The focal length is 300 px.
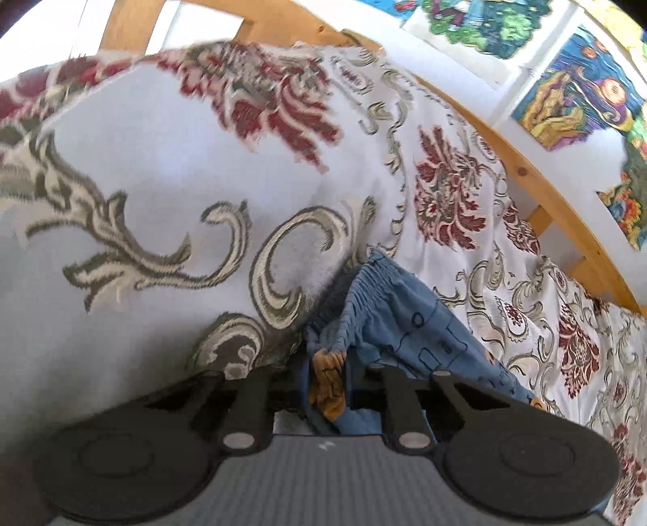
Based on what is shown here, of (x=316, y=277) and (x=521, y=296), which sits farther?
(x=521, y=296)

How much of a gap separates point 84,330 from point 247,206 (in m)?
0.085

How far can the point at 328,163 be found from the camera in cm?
17.3

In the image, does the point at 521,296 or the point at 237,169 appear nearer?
the point at 237,169

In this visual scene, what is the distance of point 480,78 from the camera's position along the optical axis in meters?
0.499

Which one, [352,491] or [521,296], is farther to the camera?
[521,296]

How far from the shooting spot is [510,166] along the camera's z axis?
0.521 m

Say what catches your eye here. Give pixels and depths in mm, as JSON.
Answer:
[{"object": "gathered waistband", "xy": [376, 291], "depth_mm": 166}]

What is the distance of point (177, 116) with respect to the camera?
9.6cm

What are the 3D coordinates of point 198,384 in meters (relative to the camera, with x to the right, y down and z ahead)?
(-0.039, 0.032, 0.082)

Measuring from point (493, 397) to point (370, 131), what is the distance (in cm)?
25.5

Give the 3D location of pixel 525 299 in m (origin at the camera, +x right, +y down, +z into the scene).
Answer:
(0.320, 0.031, 0.408)

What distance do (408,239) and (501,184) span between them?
1.046 ft

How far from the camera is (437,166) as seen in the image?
332 millimetres

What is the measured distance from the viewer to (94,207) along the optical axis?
0.213 feet

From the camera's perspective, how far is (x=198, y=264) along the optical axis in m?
0.103

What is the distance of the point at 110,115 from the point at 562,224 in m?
0.769

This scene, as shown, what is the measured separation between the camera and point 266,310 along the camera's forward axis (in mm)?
132
